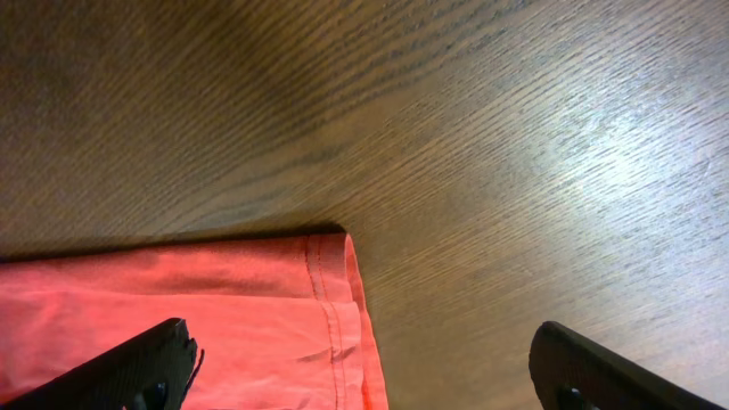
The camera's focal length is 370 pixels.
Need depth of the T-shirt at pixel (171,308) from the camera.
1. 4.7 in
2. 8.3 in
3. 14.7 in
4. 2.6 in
2. 8.3 in

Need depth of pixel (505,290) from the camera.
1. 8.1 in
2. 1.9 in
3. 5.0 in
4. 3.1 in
1. 8.1 in

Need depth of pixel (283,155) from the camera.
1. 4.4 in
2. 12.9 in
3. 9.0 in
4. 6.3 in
4. 6.3 in

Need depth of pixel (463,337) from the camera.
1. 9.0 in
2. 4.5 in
1. 9.0 in

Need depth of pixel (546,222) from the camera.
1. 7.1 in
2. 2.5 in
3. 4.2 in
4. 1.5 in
1. 7.1 in

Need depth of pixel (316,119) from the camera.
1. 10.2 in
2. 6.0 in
2. 6.0 in

